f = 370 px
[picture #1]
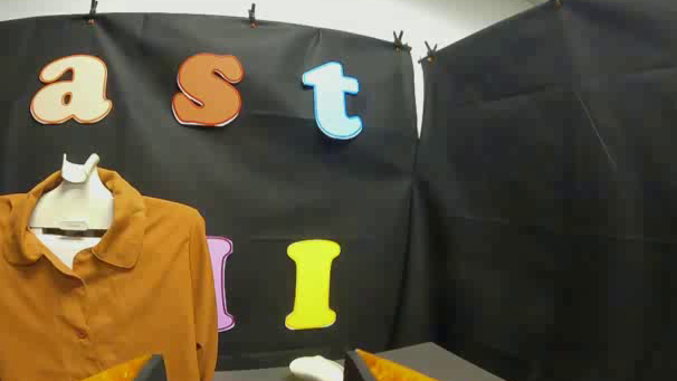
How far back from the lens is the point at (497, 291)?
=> The camera is 885 mm from the point at (497, 291).
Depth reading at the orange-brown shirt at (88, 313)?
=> 411 mm or so.
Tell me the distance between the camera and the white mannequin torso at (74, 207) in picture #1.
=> Roughly 446 mm.
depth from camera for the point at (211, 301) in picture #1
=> Around 515 mm.
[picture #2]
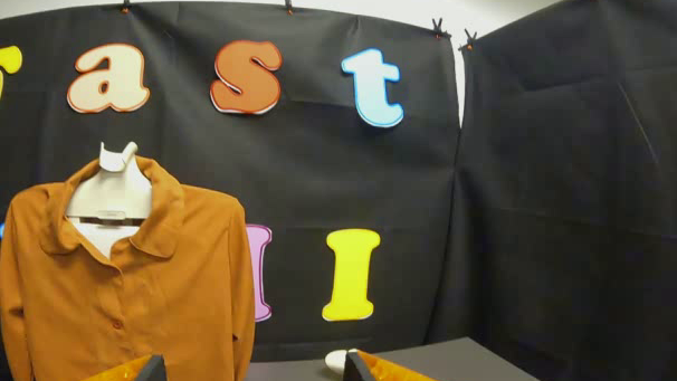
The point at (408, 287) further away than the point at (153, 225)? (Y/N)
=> Y
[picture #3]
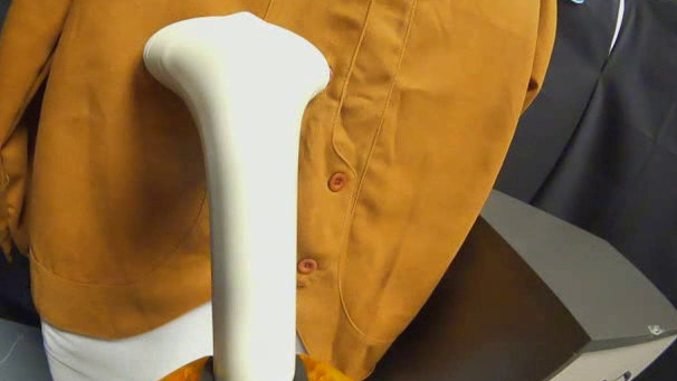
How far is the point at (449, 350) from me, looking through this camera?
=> It's roughly 268 mm from the lens.
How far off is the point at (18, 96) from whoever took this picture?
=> About 171 mm.
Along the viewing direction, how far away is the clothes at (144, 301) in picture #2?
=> That's 456 mm.
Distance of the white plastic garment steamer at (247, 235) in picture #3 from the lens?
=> 122 mm from the camera.
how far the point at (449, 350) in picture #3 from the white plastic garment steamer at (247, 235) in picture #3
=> About 235 mm.
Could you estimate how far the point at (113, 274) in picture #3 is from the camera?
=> 219 mm, roughly.
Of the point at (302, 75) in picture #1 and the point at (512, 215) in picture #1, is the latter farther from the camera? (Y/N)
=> N
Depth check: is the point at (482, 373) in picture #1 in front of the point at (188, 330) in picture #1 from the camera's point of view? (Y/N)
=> N
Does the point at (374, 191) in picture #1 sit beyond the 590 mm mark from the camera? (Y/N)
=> Y
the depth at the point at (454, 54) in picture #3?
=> It's about 250 mm away.
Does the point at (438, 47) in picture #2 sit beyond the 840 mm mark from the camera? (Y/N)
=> Y
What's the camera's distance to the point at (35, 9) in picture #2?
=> It's 722 mm away.
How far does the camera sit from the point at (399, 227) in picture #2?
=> About 1092 mm.
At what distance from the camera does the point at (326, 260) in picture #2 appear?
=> 1004 mm or so.
